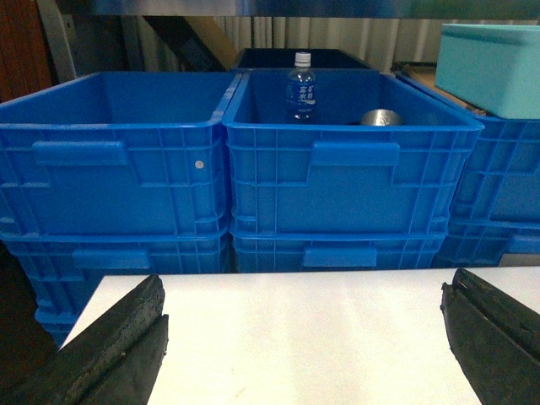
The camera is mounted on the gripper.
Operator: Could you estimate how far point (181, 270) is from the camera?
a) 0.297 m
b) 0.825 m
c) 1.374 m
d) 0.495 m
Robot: d
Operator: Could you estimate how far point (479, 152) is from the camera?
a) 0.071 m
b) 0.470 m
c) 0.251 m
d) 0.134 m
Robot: b
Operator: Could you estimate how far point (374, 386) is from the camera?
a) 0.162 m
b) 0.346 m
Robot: b
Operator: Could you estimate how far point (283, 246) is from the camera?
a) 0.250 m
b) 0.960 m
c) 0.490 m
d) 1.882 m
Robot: c
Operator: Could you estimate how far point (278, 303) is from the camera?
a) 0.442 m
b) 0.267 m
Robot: a
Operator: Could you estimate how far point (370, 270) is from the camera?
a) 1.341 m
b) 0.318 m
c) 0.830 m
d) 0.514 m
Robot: d
